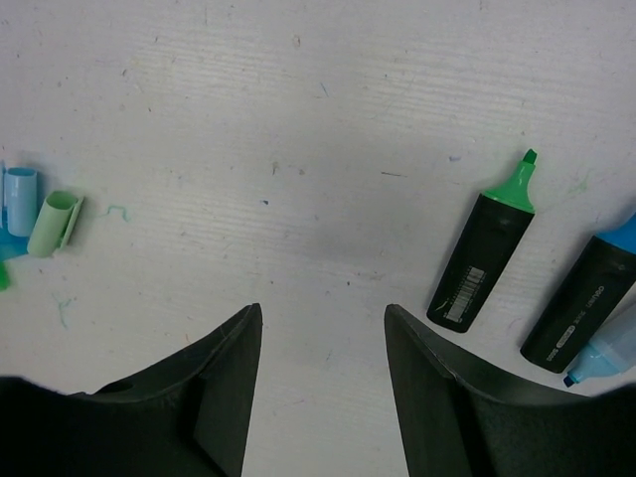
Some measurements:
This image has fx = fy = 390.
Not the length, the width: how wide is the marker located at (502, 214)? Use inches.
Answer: 1.0 inches
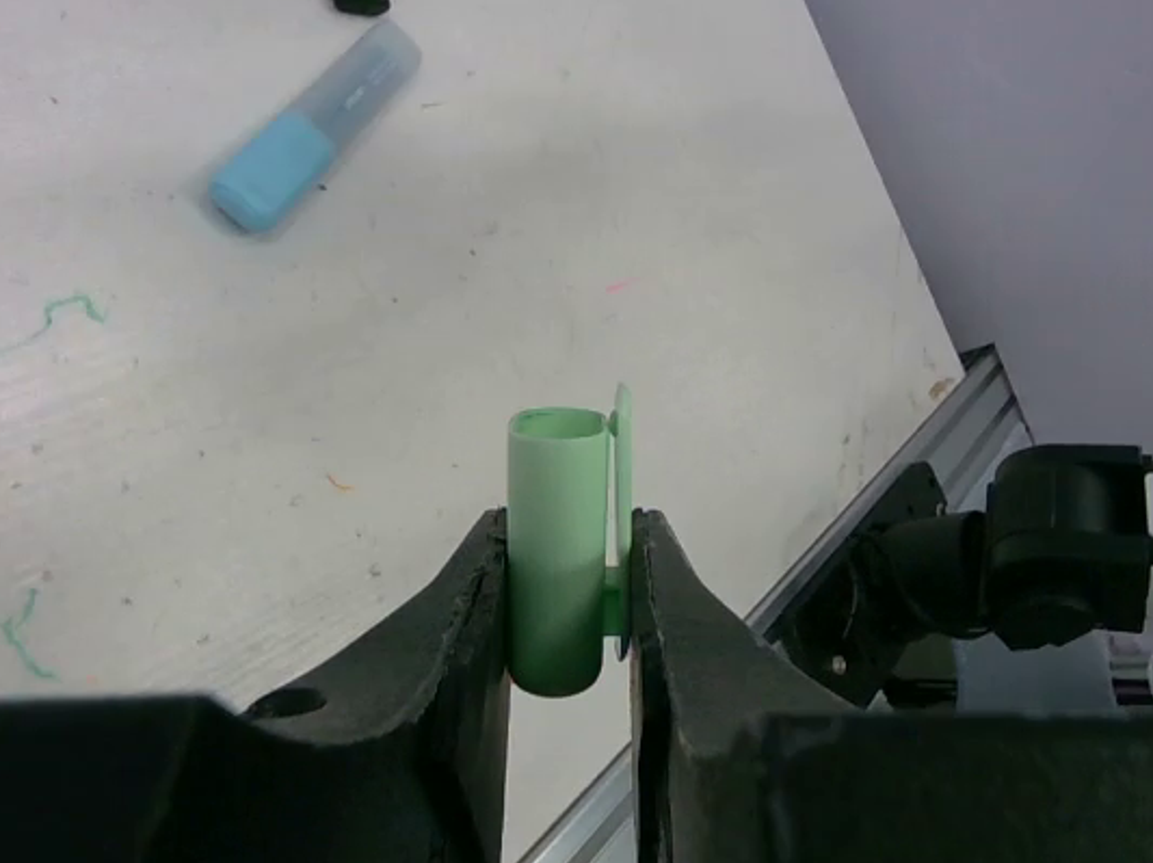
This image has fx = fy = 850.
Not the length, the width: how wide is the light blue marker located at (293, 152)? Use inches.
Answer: 0.9 inches
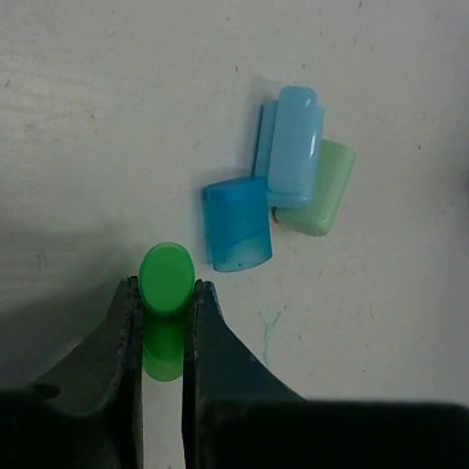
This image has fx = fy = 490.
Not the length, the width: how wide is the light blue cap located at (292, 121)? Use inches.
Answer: 0.9 inches
